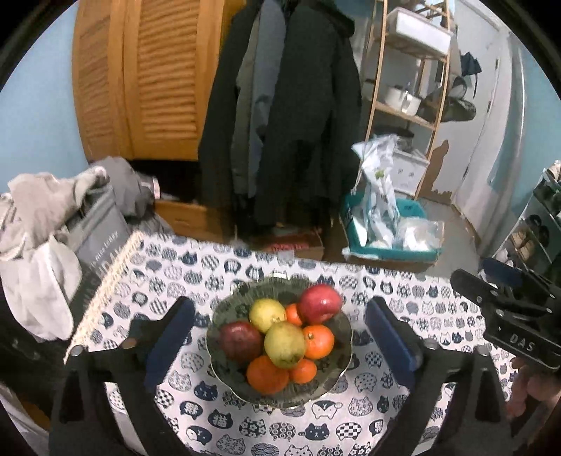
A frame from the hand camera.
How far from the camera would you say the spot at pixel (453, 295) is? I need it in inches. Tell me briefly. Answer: From the lens, the spot at pixel (453, 295) is about 17.0 inches away.
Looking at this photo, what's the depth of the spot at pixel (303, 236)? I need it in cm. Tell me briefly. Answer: Relative to the camera, the spot at pixel (303, 236) sits at a depth of 88.7 centimetres.
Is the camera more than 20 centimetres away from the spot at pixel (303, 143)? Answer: Yes.
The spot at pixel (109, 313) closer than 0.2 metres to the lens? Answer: No.
